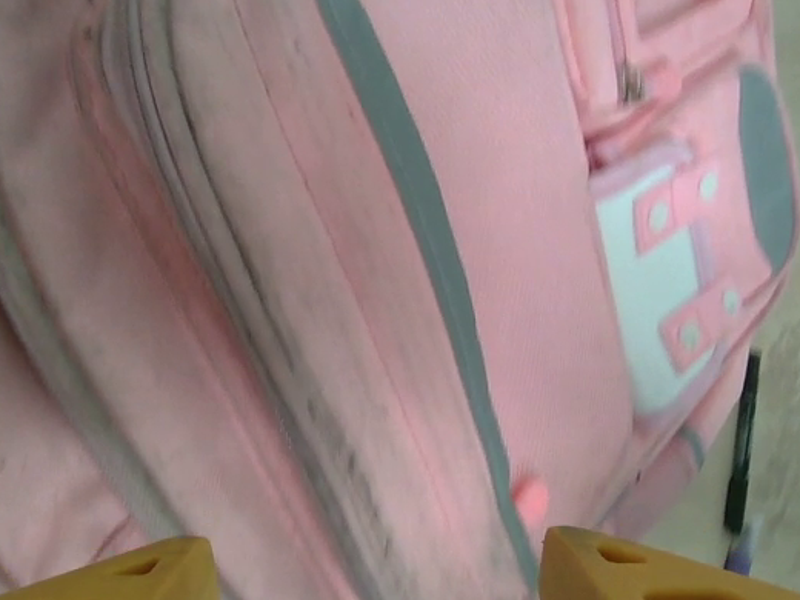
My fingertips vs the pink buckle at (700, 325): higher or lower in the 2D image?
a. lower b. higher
a.
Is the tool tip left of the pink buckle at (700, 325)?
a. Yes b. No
a.
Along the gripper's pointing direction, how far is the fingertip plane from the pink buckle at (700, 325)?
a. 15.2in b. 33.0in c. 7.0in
c.
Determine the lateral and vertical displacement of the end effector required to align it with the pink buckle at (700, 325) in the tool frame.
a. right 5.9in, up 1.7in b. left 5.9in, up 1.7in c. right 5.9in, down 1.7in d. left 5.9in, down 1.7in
c.
